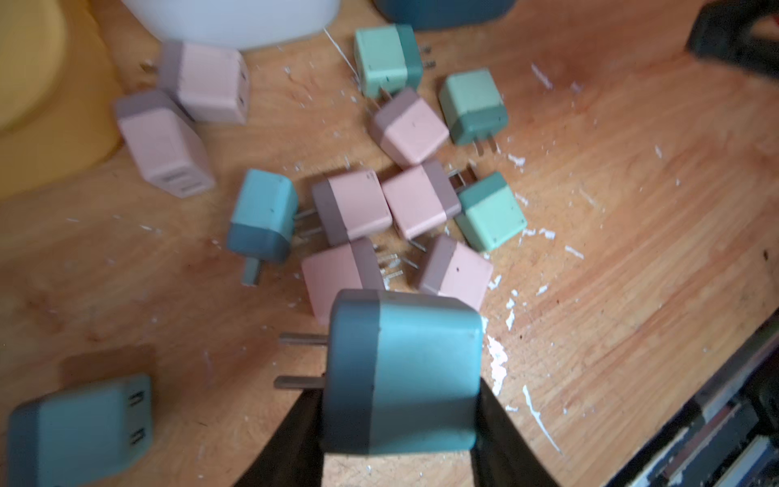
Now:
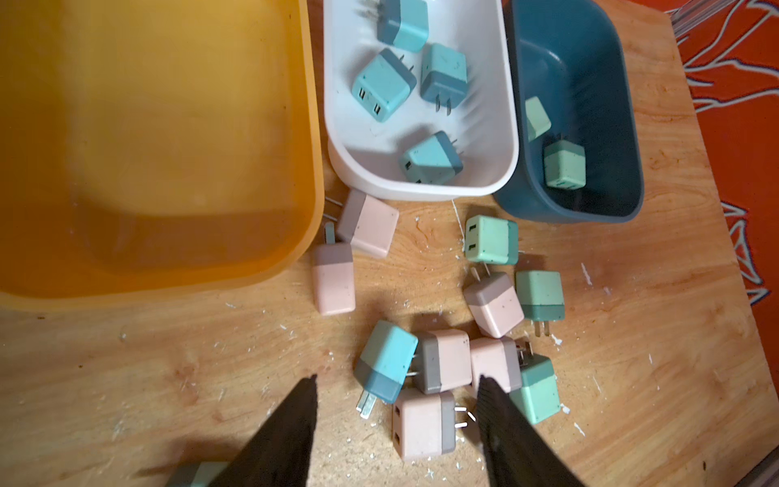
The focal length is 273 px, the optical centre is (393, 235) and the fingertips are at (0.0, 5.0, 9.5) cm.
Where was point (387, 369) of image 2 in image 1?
[249, 217]
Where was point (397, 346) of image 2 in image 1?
[256, 188]
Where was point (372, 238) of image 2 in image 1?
[208, 89]
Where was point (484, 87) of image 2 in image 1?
out of view
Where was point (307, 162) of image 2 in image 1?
out of view
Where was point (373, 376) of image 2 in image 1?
[233, 230]
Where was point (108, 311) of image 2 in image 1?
out of view
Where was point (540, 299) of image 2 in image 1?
[466, 106]
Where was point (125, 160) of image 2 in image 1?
out of view
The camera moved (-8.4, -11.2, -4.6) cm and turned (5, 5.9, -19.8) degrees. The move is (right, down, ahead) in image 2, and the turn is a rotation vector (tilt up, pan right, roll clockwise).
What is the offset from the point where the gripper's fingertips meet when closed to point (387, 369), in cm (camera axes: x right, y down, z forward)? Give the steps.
In image 1: (249, 217)
Lens distortion: small
Without the rotation = (249, 217) rotated by (-5, -5.9, 19.8) degrees = (225, 185)
Parallax in y = 185 - 369 = -184 px
Pixels from centre = 185 - 235 = -50 px
Depth = (focal length * move down - pixels from centre * move ahead) / parallax = (273 * (-11.2) - (-50) * (-4.6)) / (-184) = (-3057.6 - 230) / (-184) = -3287.6 / (-184) = 17.9 cm
Right of the camera ~ -0.4 cm
Down from the camera ~ 8.2 cm
Offset = (right, down, depth) - fingertips = (-0.4, 8.2, 17.9) - (0.0, 5.0, 9.5) = (-0.4, 3.2, 8.4) cm
Is that point where the fingertips would close? no
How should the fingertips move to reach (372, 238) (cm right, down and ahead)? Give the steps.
In image 1: (208, 89)
Lens distortion: small
Without the rotation = (208, 89) rotated by (-5, -5.9, 19.8) degrees = (235, 51)
Parallax in y = 51 - 238 = -187 px
Pixels from centre = 51 - 235 = -184 px
Depth = (focal length * move down - pixels from centre * move ahead) / parallax = (273 * (-11.2) - (-184) * (-4.6)) / (-187) = (-3057.6 - 846.4) / (-187) = -3904 / (-187) = 20.9 cm
Right of the camera = (x - centre x) * depth / focal length = (372 - 393) * 20.9 / 273 = -1.6 cm
Down from the camera = (y - centre y) * depth / focal length = (238 - 235) * 20.9 / 273 = 0.2 cm
Offset = (right, down, depth) - fingertips = (-1.6, 0.2, 20.9) - (0.0, 5.0, 9.5) = (-1.6, -4.8, 11.4) cm
Is that point where the fingertips would close? no
